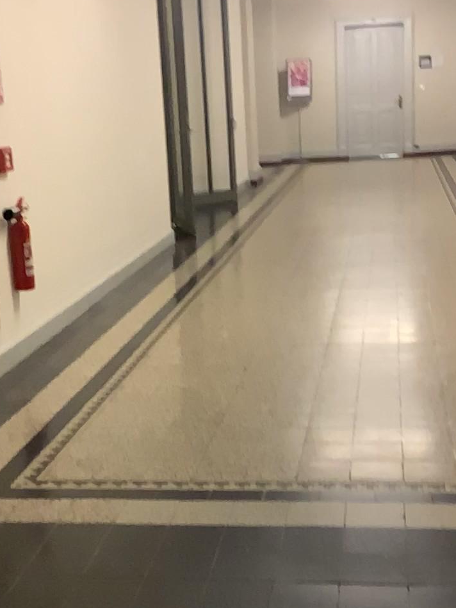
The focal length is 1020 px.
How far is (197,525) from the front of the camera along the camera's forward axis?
363cm

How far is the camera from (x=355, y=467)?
4083 millimetres

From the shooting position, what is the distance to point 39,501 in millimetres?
3892

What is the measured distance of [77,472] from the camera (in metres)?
4.17
